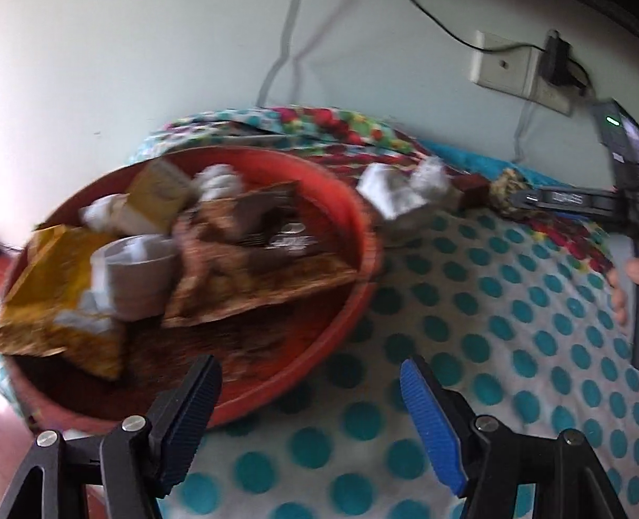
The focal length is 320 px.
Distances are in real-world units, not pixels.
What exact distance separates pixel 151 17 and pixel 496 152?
0.631 m

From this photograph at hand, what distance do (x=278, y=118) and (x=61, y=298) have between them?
1.219 feet

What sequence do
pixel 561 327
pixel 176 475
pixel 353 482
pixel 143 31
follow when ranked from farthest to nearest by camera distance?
pixel 143 31
pixel 561 327
pixel 353 482
pixel 176 475

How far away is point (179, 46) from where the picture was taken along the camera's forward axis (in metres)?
0.428

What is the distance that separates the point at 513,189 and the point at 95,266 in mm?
384

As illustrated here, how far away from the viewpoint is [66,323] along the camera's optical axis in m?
0.160

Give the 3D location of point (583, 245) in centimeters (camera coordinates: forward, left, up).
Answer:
(30.0, -32.5, 2.0)

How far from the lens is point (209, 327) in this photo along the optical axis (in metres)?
0.209

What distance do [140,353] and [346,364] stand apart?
0.449ft

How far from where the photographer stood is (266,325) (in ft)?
0.696

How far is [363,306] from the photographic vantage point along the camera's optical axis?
7.13 inches

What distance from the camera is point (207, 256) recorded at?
0.639 ft

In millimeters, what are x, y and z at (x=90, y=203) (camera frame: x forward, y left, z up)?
(287, 250, 64)

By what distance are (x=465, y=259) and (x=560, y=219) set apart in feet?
0.669

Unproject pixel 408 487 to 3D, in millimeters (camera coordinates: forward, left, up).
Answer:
(135, -48, -119)

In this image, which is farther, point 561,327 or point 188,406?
point 561,327

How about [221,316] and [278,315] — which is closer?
[221,316]

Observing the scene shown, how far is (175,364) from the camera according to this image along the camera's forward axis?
0.607 feet

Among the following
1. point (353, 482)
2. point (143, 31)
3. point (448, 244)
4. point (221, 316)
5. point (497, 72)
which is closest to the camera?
point (353, 482)

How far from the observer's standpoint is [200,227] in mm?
219

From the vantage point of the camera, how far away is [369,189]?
0.880 ft

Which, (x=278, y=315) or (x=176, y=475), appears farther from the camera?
(x=278, y=315)

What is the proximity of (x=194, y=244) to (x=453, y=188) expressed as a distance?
259 mm
